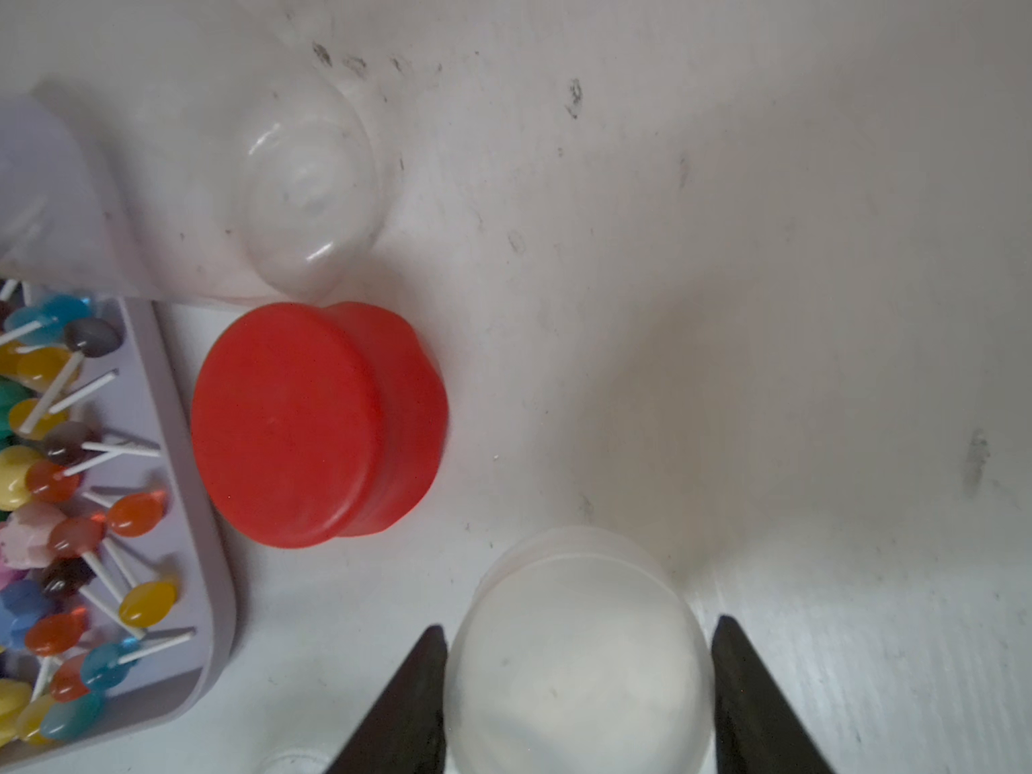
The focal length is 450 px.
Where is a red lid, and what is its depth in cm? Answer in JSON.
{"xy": [318, 413], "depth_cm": 12.4}
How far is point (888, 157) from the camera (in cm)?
11.9
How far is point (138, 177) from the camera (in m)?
0.17
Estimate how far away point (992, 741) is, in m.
0.12
